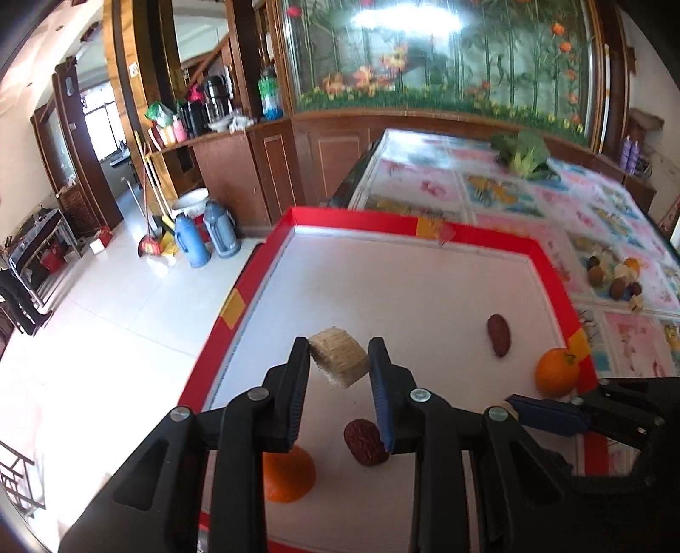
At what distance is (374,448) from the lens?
0.106m

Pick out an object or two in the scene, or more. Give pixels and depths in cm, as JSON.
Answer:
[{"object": "patterned tablecloth", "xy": [488, 187], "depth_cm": 34.9}]

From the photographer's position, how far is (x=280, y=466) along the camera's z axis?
89 mm

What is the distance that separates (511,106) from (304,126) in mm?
1110

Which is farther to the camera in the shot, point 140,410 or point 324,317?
point 140,410

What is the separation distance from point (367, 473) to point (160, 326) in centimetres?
143.7

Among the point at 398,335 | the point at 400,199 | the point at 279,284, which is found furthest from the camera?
the point at 400,199

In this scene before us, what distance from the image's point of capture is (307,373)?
10.7 cm

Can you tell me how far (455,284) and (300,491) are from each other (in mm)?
184

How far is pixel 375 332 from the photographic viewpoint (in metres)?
0.172

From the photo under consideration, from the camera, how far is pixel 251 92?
3.568ft

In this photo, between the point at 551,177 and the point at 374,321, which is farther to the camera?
the point at 551,177

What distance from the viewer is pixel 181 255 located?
160.7cm

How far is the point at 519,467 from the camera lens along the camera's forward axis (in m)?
0.046

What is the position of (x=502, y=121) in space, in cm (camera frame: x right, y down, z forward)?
(82.8, -79.7, 93.0)

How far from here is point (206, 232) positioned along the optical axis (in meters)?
1.443

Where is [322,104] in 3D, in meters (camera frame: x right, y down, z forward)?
(-0.076, -0.907, 1.132)

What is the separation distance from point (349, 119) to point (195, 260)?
1176mm
